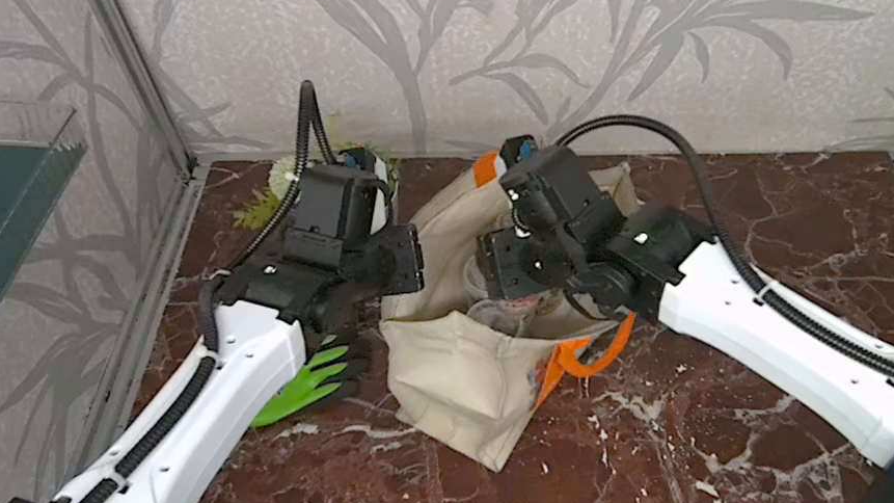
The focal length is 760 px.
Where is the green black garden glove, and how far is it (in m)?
(309, 386), 0.961 m
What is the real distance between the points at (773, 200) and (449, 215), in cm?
56.2
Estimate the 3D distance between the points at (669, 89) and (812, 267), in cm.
34.1
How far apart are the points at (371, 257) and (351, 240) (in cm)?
6.1
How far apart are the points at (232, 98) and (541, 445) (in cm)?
71.1
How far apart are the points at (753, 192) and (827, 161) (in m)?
0.159
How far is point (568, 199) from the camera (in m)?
0.600
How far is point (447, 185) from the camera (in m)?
0.870
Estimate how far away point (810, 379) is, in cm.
50.2
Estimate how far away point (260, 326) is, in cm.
54.4
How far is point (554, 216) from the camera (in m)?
0.613
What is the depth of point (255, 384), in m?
0.526
